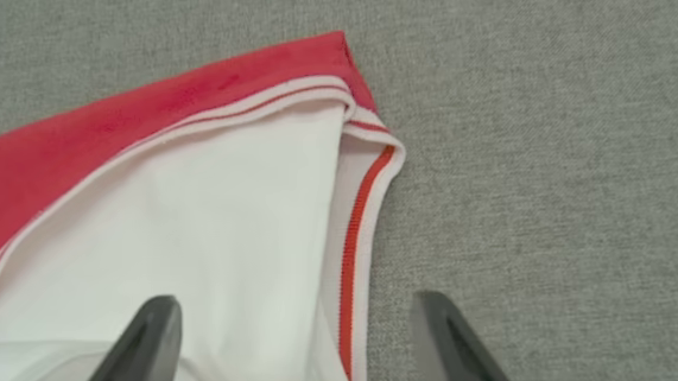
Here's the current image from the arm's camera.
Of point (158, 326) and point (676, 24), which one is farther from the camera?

That's point (676, 24).

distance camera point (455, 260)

Point (455, 260) sits about 16.7 centimetres away.

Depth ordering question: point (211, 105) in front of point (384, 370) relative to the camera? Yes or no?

No

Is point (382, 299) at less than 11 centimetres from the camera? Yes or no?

No

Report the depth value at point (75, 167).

Depth: 18.3 centimetres.

